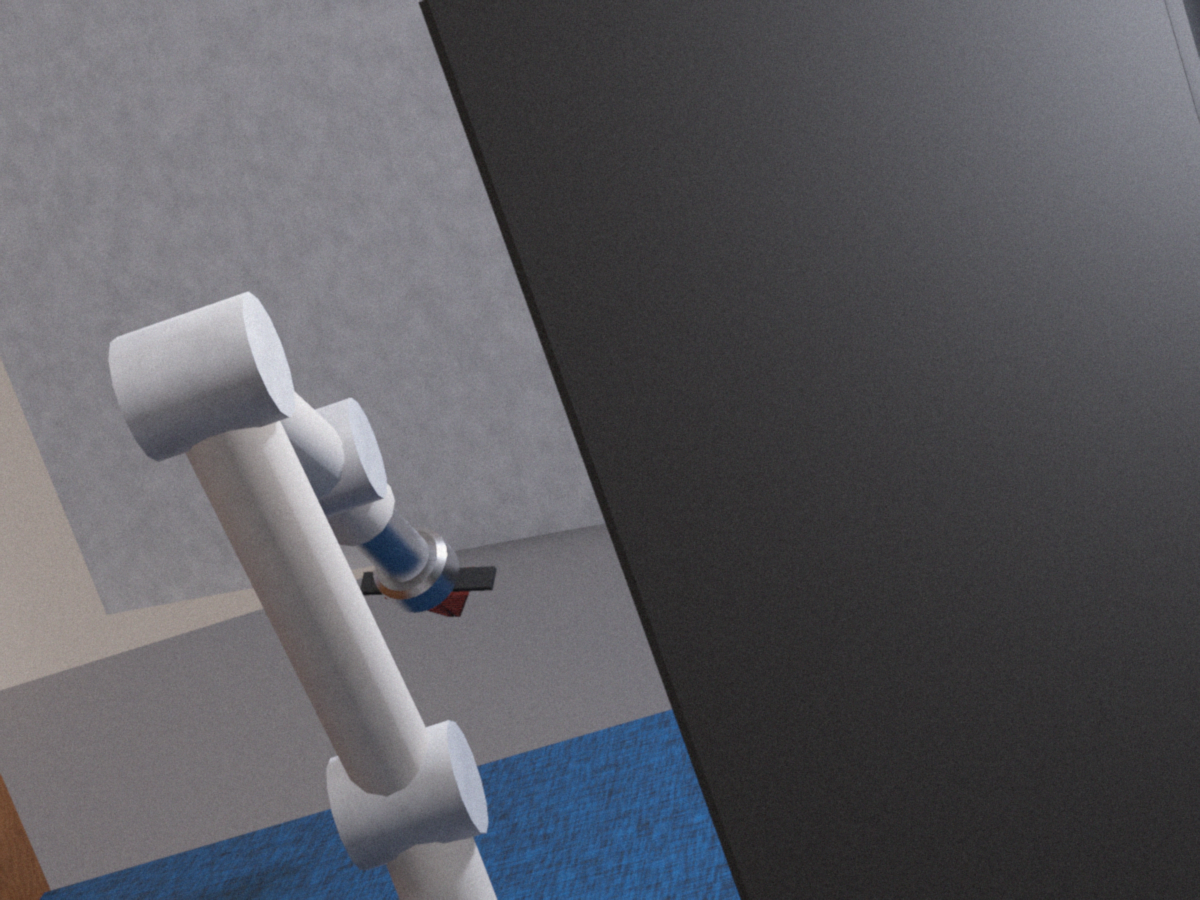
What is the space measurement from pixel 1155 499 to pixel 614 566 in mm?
4450

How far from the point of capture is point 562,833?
1709 mm

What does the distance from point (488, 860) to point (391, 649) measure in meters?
3.543

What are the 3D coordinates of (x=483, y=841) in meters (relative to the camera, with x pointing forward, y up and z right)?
(1.750, -0.307, -0.091)

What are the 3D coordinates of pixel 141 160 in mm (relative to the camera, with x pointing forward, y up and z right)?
(5999, 779, -1233)

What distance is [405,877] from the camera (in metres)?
1.430

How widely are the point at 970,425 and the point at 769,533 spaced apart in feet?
0.299

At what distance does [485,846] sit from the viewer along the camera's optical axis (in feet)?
5.702

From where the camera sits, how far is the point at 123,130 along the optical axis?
5992mm

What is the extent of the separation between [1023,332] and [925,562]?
9.9 centimetres

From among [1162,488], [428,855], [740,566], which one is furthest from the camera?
[428,855]

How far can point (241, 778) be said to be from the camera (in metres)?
4.658

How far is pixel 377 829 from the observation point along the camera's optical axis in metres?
1.409

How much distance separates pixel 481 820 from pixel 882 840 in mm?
583

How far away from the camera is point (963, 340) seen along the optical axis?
81.7cm

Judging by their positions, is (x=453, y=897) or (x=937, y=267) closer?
(x=937, y=267)

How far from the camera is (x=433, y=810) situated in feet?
4.609

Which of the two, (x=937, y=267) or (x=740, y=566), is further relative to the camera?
(x=740, y=566)

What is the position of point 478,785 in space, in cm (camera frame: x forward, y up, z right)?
(146.3, -22.0, -8.0)

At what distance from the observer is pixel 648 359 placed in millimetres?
858

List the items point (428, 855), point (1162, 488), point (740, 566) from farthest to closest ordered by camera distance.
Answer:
point (428, 855) > point (740, 566) > point (1162, 488)

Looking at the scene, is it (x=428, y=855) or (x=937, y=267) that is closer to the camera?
(x=937, y=267)

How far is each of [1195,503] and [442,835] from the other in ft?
2.365
